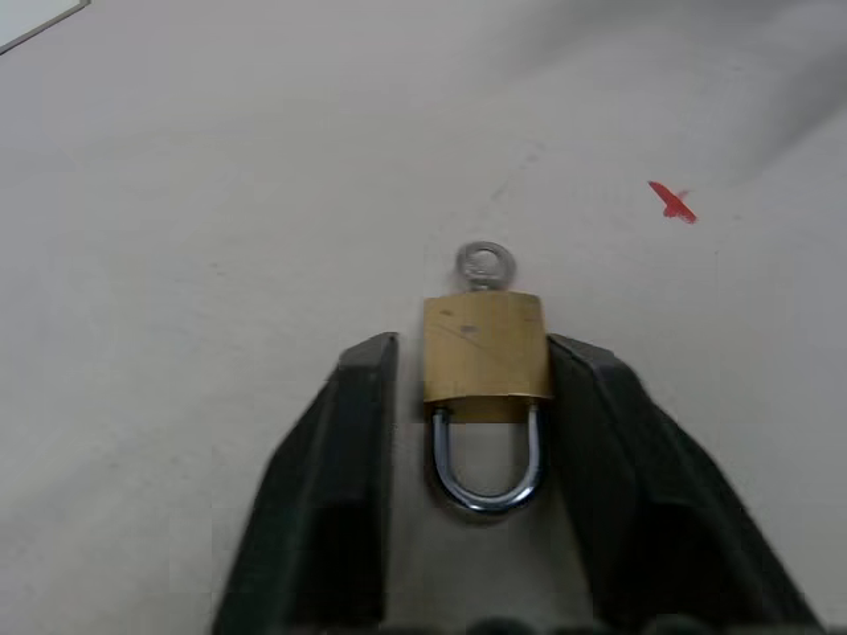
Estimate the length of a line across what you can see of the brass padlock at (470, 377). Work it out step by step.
True size ≈ 2.4 cm
Edges: (424, 377), (548, 377)
Size in the image = 548 − 424 = 124 px
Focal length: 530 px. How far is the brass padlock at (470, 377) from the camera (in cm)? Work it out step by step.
Depth = focal length × true size ÷ size in the image = 530 × 2.4 ÷ 124 = 10.3 cm
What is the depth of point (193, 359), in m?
0.105
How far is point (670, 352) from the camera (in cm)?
10.2
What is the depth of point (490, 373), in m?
0.096
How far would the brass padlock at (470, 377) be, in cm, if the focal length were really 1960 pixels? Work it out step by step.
Depth = focal length × true size ÷ size in the image = 1960 × 2.4 ÷ 124 = 37.9 cm
